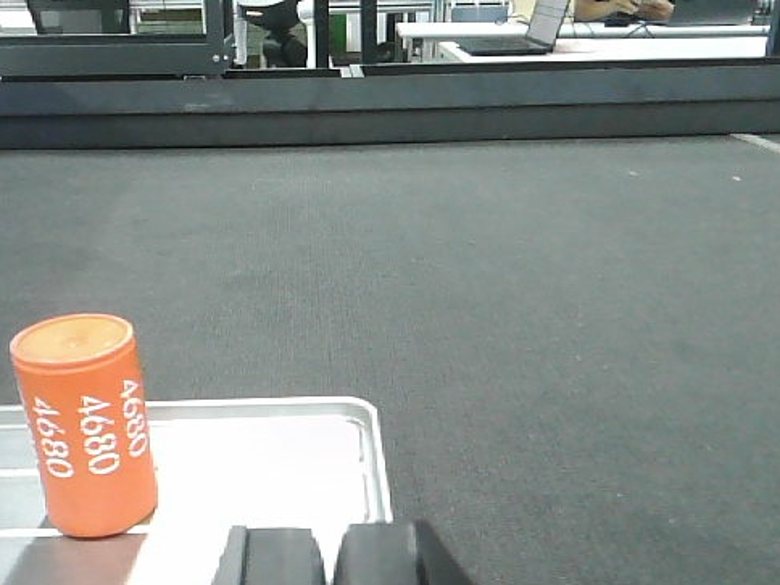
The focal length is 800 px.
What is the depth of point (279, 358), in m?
0.474
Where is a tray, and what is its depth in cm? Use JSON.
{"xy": [273, 482], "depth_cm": 35.9}
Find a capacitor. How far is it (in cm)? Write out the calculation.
Position in the image: (86, 424)
Opposite edges: (66, 316), (116, 536)
Span in the image = √((116 − 66)² + (536 − 316)²) = 226 px
Physical span ≈ 9.2 cm
Distance = focal length × physical span ÷ span in the image = 800 × 9.2 ÷ 226 = 32.6 cm
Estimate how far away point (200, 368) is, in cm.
46.5
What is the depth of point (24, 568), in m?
0.311
